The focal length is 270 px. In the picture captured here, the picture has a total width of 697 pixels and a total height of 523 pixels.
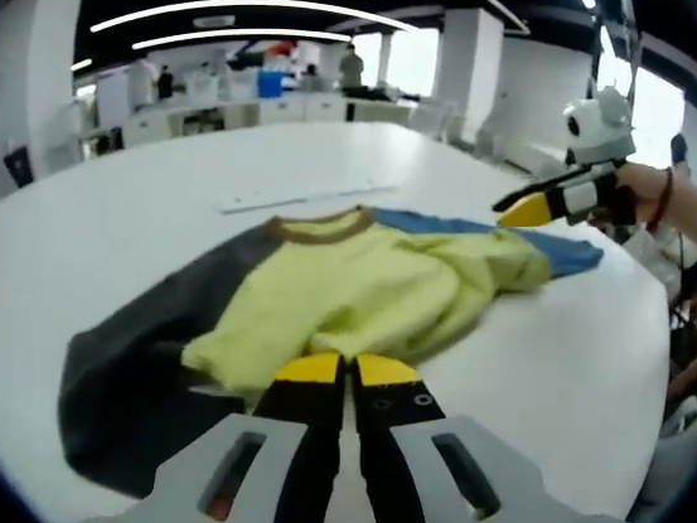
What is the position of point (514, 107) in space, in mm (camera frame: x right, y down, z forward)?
(2969, -2633, 3461)

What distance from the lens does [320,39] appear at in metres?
4.78

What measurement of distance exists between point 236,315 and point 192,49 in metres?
6.92

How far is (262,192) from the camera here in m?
0.40

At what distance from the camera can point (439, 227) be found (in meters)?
0.35

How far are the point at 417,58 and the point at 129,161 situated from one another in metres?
5.72

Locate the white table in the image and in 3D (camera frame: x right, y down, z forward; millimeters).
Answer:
[121, 209], at (-378, -77, 320)

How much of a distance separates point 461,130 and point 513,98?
153.2 centimetres

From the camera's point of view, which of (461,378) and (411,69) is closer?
(461,378)

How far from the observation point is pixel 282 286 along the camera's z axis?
0.23m

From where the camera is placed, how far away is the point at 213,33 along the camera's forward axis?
376.6cm

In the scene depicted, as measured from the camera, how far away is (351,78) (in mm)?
3855

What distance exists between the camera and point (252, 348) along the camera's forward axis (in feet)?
0.56

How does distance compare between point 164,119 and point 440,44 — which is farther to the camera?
point 440,44

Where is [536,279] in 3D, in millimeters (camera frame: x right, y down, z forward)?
(212, 24, 249)

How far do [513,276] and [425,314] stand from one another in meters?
0.14

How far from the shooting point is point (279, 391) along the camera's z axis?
85 millimetres

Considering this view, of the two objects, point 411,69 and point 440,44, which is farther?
point 411,69

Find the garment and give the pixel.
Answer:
(361, 291)
